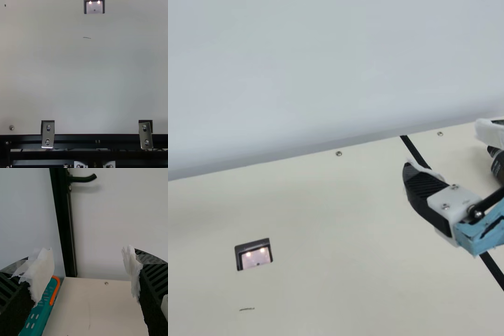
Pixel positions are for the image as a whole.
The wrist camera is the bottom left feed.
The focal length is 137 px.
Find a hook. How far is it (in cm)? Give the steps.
Position in the image: (84, 179)
Edges: (67, 179), (96, 177)
Size in pixels = sqrt((96 - 67)^2 + (179 - 177)^2) = 29 px
Actual size ≈ 8.1 cm
Depth = focal length * actual size / size in pixels = 137 * 8.1 / 29 = 38.3 cm
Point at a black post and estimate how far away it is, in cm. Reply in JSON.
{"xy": [62, 220], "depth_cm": 43.4}
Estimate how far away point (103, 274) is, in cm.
59.9
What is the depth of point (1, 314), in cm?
6.7
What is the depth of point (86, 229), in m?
0.497
